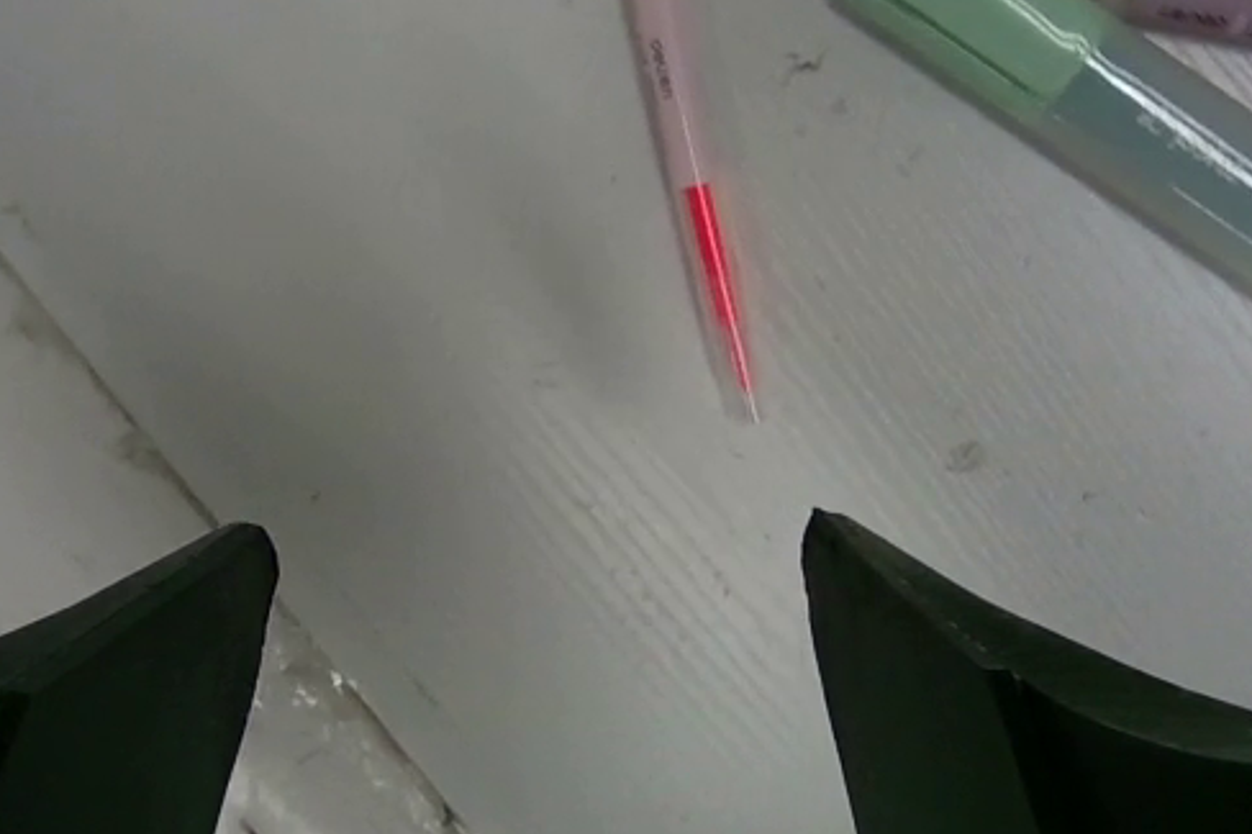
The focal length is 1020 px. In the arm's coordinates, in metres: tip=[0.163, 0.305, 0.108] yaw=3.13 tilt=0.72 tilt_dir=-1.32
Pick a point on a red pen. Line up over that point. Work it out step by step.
Red pen: at (673, 96)
Going straight down, the gripper lands at: (633, 425)
Offset right in the picture ≈ 0.009 m
Offset up in the picture ≈ 0.071 m
Picture right, in the arm's axes = (cos(yaw), sin(yaw)) = (cos(3.13), sin(3.13)) = (-1.000, 0.012)
Picture up, in the arm's axes = (-sin(yaw), cos(yaw)) = (-0.012, -1.000)
Move = offset right × picture right + offset up × picture up = 0.009 × (-1.000, 0.012) + 0.071 × (-0.012, -1.000) = (-0.010, -0.071) m
New position = tip + move = (0.163, 0.305) + (-0.010, -0.071) = (0.153, 0.234) m
Distance to move = √((-0.010)² + (-0.071)²) = 0.072 m
Lined up before moving (within 0.02 m)? 0.072 ≥ 0.02, so no
